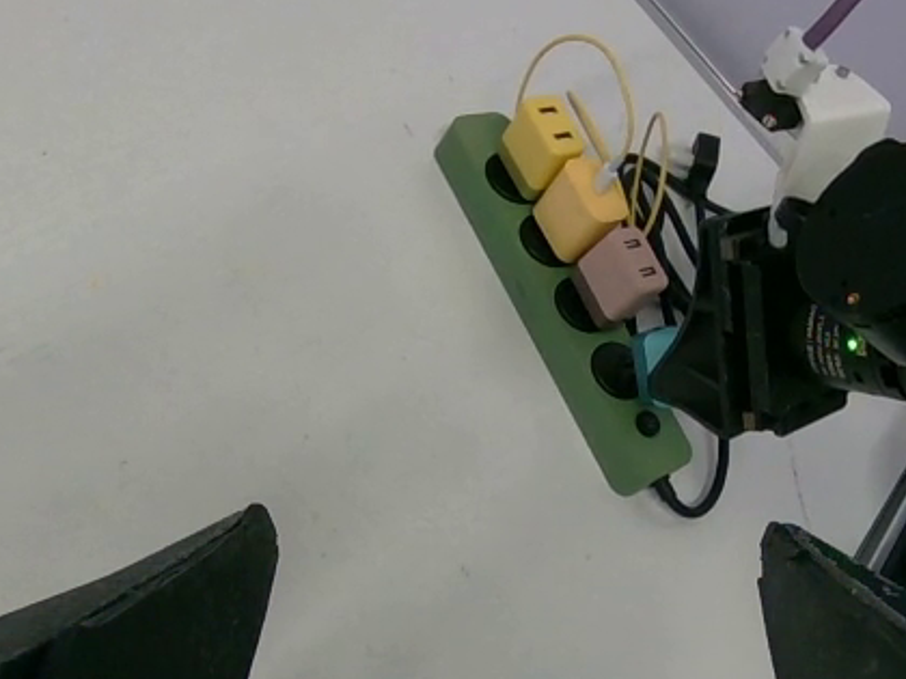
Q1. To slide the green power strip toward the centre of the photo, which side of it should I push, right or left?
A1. Right

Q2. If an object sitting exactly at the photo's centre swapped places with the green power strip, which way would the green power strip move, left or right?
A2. Left

